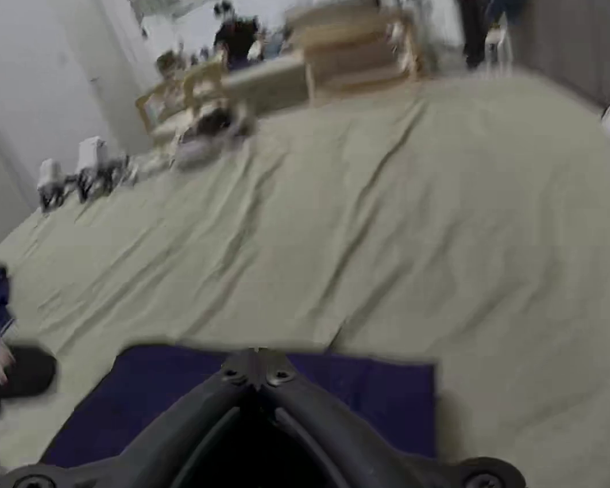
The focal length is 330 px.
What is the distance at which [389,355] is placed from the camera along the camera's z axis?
0.275m

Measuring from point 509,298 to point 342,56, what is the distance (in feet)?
4.158

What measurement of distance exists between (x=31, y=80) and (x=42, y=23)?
2.044 ft

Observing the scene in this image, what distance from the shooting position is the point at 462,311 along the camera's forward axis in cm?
28.6

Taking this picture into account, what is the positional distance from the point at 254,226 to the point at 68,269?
16.72 inches

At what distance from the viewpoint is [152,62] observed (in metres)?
3.285

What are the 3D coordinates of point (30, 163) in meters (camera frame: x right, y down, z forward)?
(-2.028, -0.558, 1.785)

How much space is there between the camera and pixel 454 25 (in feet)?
9.249

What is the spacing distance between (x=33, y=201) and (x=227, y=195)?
220.6 centimetres

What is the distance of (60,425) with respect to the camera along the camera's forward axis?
0.883 ft

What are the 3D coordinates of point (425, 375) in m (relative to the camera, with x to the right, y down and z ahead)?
(0.093, 0.100, 0.231)

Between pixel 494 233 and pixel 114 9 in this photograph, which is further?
pixel 114 9

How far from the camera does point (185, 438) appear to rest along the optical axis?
0.204 ft

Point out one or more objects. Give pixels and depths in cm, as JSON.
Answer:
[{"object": "shirt", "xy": [362, 402], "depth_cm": 22.5}]

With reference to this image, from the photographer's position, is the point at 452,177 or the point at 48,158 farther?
the point at 48,158

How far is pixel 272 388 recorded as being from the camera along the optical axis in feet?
0.289

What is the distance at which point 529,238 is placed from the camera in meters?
0.322
